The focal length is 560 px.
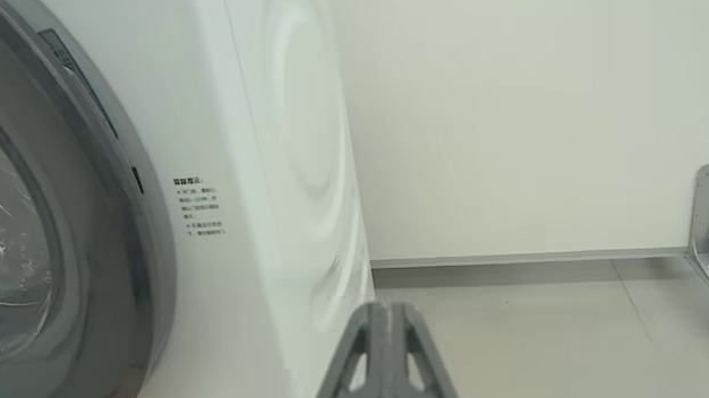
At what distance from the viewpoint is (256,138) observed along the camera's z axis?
1.386ft

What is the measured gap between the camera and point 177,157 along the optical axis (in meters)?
0.385

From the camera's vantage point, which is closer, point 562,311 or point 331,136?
point 331,136

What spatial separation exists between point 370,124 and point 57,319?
63.3 cm

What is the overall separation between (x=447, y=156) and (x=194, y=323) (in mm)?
627

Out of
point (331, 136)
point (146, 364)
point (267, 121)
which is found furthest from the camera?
point (331, 136)

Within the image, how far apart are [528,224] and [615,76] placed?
26.6 centimetres

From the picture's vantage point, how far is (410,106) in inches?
37.18

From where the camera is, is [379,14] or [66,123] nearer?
[66,123]

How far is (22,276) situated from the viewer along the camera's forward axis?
1.562 feet

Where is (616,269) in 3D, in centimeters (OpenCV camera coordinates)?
(51.4, 13.6, 108.4)

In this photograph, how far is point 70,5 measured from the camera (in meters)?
0.358

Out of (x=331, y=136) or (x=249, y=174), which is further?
(x=331, y=136)

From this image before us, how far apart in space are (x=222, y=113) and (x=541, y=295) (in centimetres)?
82.5

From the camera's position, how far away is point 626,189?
946 millimetres

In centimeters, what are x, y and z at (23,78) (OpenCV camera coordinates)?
(-19.0, -6.8, 34.0)

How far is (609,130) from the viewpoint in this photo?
91.3cm

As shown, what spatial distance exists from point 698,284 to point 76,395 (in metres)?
1.022

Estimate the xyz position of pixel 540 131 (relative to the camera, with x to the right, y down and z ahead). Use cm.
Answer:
(29.8, -10.5, 93.0)

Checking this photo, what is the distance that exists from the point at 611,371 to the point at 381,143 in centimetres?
51.8

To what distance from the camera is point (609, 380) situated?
78.6 cm

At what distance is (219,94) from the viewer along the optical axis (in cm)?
37.2

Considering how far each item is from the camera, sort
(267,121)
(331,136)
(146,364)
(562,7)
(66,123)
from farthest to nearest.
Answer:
(562,7)
(331,136)
(267,121)
(146,364)
(66,123)
